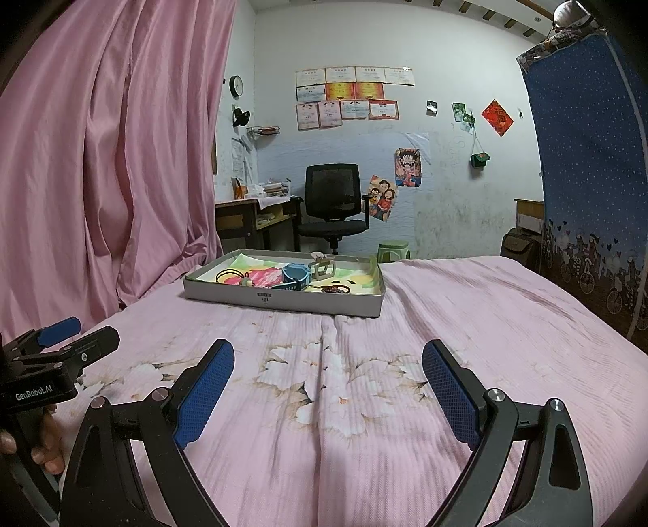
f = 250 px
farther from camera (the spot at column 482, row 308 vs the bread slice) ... Not visible
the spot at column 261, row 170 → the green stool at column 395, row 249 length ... 1.40 m
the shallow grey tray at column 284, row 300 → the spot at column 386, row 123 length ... 2.18 m
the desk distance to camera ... 1.13 m
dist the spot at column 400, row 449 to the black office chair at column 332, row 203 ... 1.97 m
